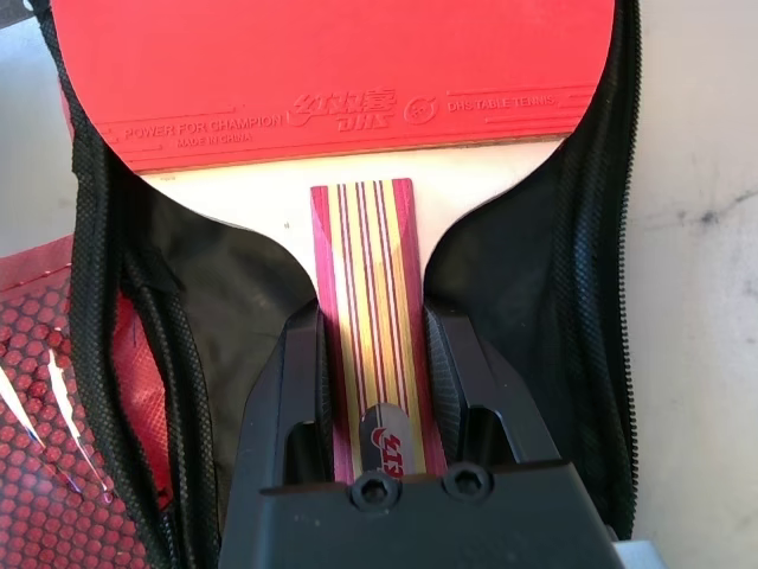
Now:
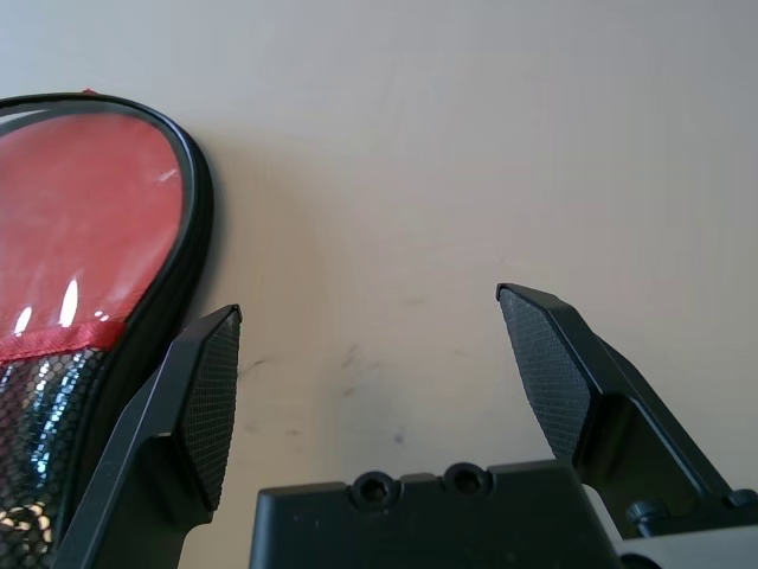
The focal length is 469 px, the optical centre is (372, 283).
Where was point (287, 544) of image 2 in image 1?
on the gripper
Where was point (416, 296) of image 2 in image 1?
out of view
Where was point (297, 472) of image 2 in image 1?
out of view
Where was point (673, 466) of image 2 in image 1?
on the gripper
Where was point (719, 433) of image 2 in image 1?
out of view
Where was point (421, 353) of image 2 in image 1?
out of view
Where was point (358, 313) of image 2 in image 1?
out of view
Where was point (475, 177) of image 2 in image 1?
out of view
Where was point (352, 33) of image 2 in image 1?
out of view
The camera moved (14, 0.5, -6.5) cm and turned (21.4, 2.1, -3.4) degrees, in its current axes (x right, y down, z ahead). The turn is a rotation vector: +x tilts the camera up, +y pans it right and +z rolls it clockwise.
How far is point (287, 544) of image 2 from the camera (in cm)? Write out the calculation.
Same point in image 1: it moves with the camera, so can't triangulate
Depth by eye ≈ 5.8 cm
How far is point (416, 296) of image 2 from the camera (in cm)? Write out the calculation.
Same point in image 1: out of view, so can't triangulate
Depth by eye ≈ 20.4 cm
